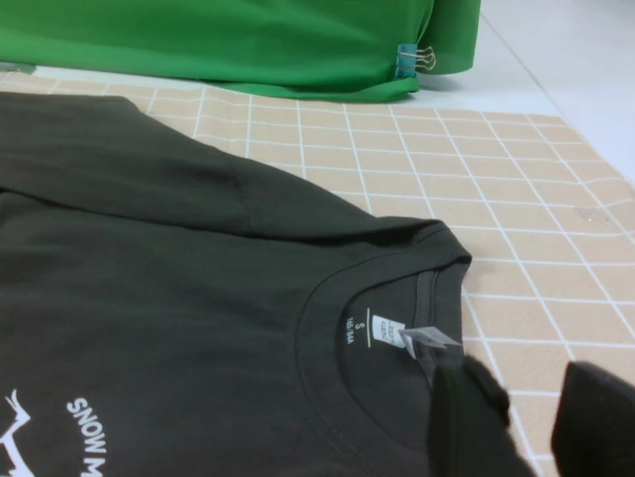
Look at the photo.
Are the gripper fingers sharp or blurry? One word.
Blurry

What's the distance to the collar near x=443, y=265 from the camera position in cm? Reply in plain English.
The range from the camera to the collar near x=443, y=265 is 39.4 cm.

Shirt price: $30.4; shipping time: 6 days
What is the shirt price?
$30.4

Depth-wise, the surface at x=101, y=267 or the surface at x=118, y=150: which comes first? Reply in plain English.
Of the surface at x=101, y=267 and the surface at x=118, y=150, the shallower in depth is the surface at x=101, y=267.

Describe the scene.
A dark T-shirt with white printing lies on a beige surface marked with a white grid. Green fabric with a clip on it hangs along the back, and dark gripper fingers show at the lower right.

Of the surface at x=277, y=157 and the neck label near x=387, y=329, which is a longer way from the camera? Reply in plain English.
Between the surface at x=277, y=157 and the neck label near x=387, y=329, the object deeper in the scene is the surface at x=277, y=157.

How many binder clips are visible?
Just one

